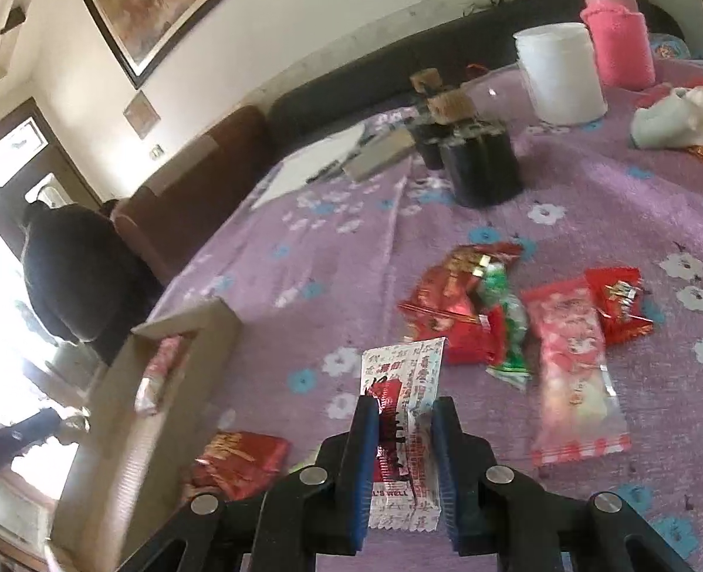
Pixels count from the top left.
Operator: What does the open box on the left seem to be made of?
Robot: Brown cardboard
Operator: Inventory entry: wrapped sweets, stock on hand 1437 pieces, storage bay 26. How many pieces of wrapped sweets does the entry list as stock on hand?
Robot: 1437 pieces
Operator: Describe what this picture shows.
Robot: A black two-fingered gripper is at a small white-and-red packet on a table, with other shiny wrapped packets, an open box and some containers around it.
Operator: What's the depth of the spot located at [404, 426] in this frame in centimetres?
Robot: 11.1cm.
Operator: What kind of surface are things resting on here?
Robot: They are on a table covered with a purple cloth that has a flower pattern.
